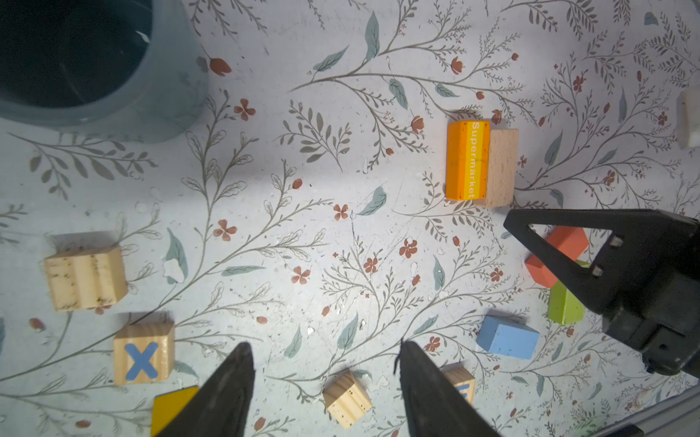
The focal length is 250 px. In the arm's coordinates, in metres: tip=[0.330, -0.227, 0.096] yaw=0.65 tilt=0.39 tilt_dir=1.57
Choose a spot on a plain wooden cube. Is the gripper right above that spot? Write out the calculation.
Plain wooden cube: pixel (346, 399)
Spot straight below the gripper: (296, 267)
Offset right in the picture: about 0.038 m
Offset up in the picture: about -0.104 m
Picture right, in the arm's axes = (cos(yaw), sin(yaw)) = (cos(0.65), sin(0.65)) = (0.796, 0.605)
Picture up, in the arm's axes = (-sin(yaw), cos(yaw)) = (-0.605, 0.796)
Move = offset right * picture right + offset up * picture up = 0.038 * (0.796, 0.605) + (-0.104) * (-0.605, 0.796) = (0.093, -0.060) m
Goal = tip + move = (0.330, -0.227) + (0.093, -0.060) = (0.423, -0.287) m
Length of the move = sqrt(0.093^2 + (-0.060)^2) = 0.111 m
Lined up (within 0.02 m)? 0.111 >= 0.02, so no
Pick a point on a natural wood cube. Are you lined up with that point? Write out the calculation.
Natural wood cube: pixel (144, 343)
Spot straight below the gripper: (296, 267)
Offset right in the picture: about -0.096 m
Offset up in the picture: about -0.032 m
Picture right, in the arm's axes = (cos(yaw), sin(yaw)) = (cos(0.65), sin(0.65)) = (0.796, 0.605)
Picture up, in the arm's axes = (-sin(yaw), cos(yaw)) = (-0.605, 0.796)
Move = offset right * picture right + offset up * picture up = -0.096 * (0.796, 0.605) + (-0.032) * (-0.605, 0.796) = (-0.057, -0.084) m
Goal = tip + move = (0.330, -0.227) + (-0.057, -0.084) = (0.273, -0.311) m
Length of the move = sqrt((-0.057)^2 + (-0.084)^2) = 0.102 m
Lined up (within 0.02 m)? 0.102 >= 0.02, so no
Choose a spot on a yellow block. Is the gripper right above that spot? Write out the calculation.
Yellow block: pixel (467, 134)
Spot straight below the gripper: (296, 267)
Offset right in the picture: about 0.133 m
Offset up in the picture: about 0.095 m
Picture right, in the arm's axes = (cos(yaw), sin(yaw)) = (cos(0.65), sin(0.65)) = (0.796, 0.605)
Picture up, in the arm's axes = (-sin(yaw), cos(yaw)) = (-0.605, 0.796)
Move = offset right * picture right + offset up * picture up = 0.133 * (0.796, 0.605) + 0.095 * (-0.605, 0.796) = (0.048, 0.156) m
Goal = tip + move = (0.330, -0.227) + (0.048, 0.156) = (0.378, -0.071) m
Length of the move = sqrt(0.048^2 + 0.156^2) = 0.163 m
Lined up (within 0.02 m)? 0.163 >= 0.02, so no
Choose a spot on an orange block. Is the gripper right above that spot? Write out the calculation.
Orange block: pixel (567, 239)
Spot straight below the gripper: (296, 267)
Offset right in the picture: about 0.262 m
Offset up in the picture: about 0.008 m
Picture right, in the arm's axes = (cos(yaw), sin(yaw)) = (cos(0.65), sin(0.65)) = (0.796, 0.605)
Picture up, in the arm's axes = (-sin(yaw), cos(yaw)) = (-0.605, 0.796)
Move = offset right * picture right + offset up * picture up = 0.262 * (0.796, 0.605) + 0.008 * (-0.605, 0.796) = (0.204, 0.165) m
Goal = tip + move = (0.330, -0.227) + (0.204, 0.165) = (0.534, -0.062) m
Length of the move = sqrt(0.204^2 + 0.165^2) = 0.262 m
Lined up (within 0.02 m)? 0.262 >= 0.02, so no
